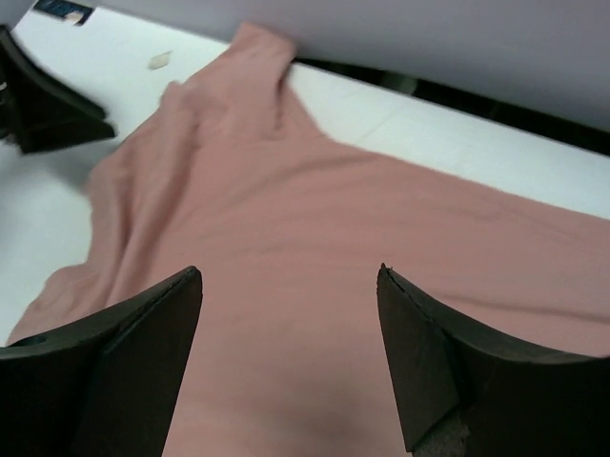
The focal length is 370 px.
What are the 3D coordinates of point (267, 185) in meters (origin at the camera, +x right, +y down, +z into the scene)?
(-0.038, -0.049, 0.375)

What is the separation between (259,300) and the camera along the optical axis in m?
0.34

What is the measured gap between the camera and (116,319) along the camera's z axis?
8.9 centimetres

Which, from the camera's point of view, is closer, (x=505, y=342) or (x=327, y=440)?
(x=505, y=342)

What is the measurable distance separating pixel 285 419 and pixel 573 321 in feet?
0.79

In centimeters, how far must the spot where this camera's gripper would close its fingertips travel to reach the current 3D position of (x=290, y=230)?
20.7

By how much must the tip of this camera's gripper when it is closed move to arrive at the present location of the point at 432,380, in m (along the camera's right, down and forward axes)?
(0.036, 0.018, -0.062)

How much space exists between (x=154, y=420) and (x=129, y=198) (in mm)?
339

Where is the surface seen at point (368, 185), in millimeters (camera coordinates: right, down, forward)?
(60, -47, 356)

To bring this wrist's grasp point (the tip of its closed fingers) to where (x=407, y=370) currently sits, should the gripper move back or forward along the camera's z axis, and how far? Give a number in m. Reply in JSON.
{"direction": "back", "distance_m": 0.043}

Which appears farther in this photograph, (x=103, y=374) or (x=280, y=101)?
(x=280, y=101)

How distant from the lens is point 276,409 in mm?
308

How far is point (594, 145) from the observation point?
13.35 inches

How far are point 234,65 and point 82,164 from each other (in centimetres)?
21.2

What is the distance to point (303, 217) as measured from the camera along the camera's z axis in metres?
0.36

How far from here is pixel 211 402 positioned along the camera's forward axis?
31.9 centimetres

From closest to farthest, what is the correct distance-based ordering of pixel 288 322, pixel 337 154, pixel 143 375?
1. pixel 143 375
2. pixel 288 322
3. pixel 337 154

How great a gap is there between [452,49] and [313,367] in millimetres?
310

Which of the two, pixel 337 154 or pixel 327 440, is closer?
pixel 327 440

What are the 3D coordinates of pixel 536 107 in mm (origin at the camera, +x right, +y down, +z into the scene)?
(221, -122, 354)

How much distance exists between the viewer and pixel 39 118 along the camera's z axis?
1.103ft

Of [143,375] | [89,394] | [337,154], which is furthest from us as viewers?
[337,154]

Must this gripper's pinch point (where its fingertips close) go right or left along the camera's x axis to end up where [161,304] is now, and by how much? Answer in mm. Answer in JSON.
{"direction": "left", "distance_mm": 35}

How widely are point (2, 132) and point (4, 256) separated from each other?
152mm

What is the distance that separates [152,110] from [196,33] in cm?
12.7

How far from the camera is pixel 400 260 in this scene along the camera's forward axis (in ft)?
1.08

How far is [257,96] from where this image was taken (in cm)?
41.0
